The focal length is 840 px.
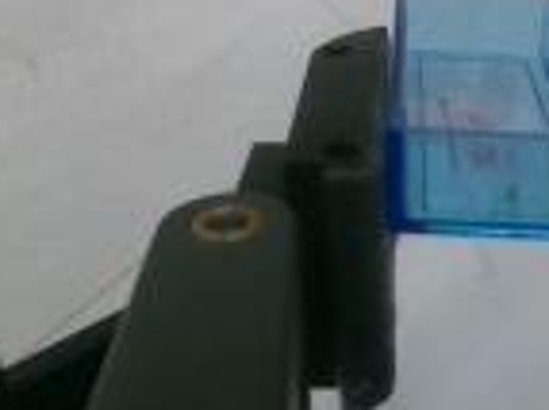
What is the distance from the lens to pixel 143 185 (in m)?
0.179

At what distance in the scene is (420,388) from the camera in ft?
0.541

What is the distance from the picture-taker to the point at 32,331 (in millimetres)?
167

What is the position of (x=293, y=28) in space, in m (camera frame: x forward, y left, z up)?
(0.196, -0.005, 0.041)

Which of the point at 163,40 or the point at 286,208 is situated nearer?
the point at 286,208

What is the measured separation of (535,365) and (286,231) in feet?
0.359

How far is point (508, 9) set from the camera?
3.85 inches

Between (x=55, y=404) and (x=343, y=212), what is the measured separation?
0.030 m

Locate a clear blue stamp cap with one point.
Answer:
(501, 113)

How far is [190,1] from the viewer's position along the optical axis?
0.646 ft

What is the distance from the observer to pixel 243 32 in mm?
194

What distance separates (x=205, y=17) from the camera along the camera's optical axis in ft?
0.642

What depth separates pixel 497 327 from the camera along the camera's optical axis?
170mm

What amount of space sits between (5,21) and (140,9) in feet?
0.092

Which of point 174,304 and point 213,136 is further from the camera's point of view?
point 213,136

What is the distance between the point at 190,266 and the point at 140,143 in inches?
4.46

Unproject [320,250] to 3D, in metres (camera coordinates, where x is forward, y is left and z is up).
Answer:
(0.084, -0.005, -0.005)
